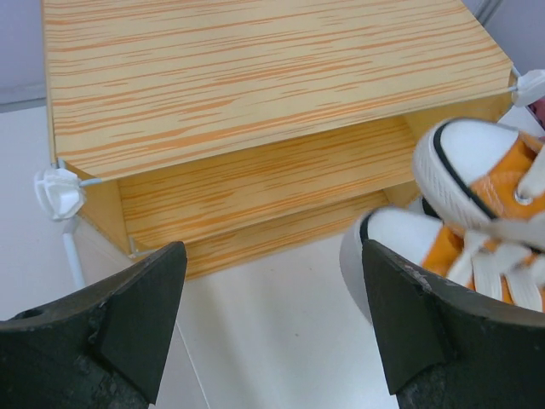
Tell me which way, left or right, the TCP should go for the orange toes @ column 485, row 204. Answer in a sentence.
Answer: To reach the orange toes @ column 485, row 204, the hand has to go right.
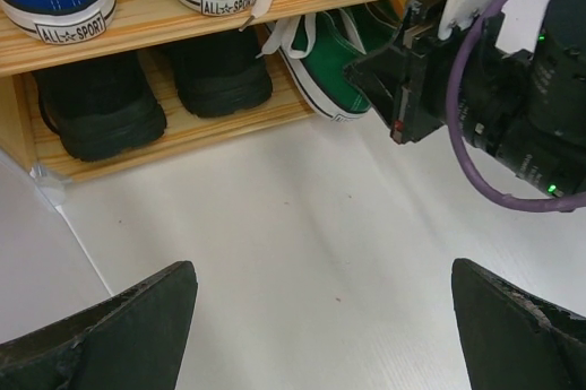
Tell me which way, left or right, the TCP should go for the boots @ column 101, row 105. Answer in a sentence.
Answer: To reach the boots @ column 101, row 105, the hand has to go left.
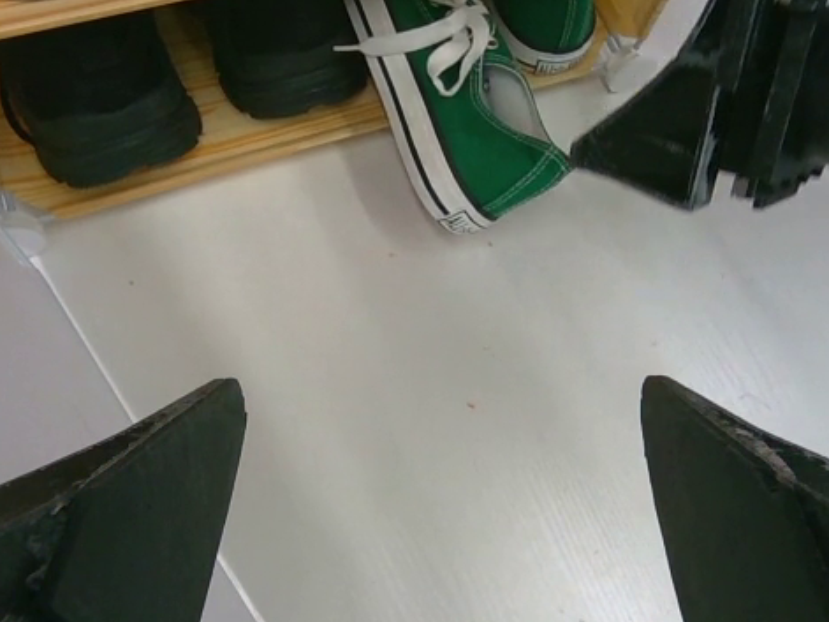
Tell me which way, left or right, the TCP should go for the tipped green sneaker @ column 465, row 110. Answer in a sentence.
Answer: To reach the tipped green sneaker @ column 465, row 110, the hand has to go right.
